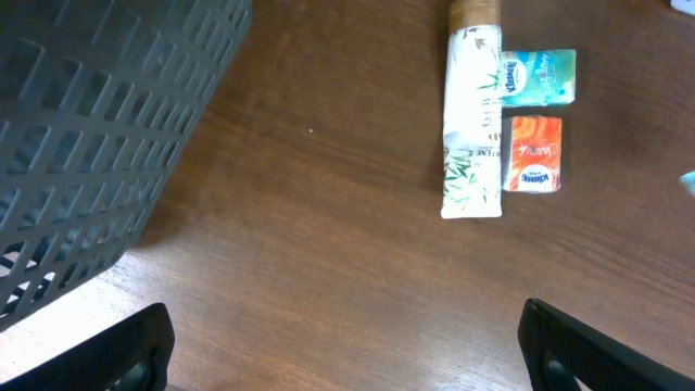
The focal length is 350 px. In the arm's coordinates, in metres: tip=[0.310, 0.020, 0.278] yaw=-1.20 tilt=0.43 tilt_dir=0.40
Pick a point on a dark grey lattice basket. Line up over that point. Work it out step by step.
Dark grey lattice basket: at (114, 64)
Spot straight below the gripper: (351, 220)
Offset right in the image: about -0.135 m
Offset up in the image: about 0.105 m
Image right, in the arm's axes = (cos(yaw), sin(yaw)) = (cos(-1.20), sin(-1.20)) = (0.362, -0.932)
Image up, in the arm's axes = (-sin(yaw), cos(yaw)) = (0.932, 0.362)
Move = offset right * image right + offset up * image up = -0.135 * (0.362, -0.932) + 0.105 * (0.932, 0.362) = (0.049, 0.164) m
Goal = tip + move = (0.310, 0.020) + (0.049, 0.164) = (0.359, 0.184) m
Distance to move = sqrt(0.049^2 + 0.164^2) = 0.171 m
Lined up before moving (within 0.02 m)? 0.171 >= 0.02, so no
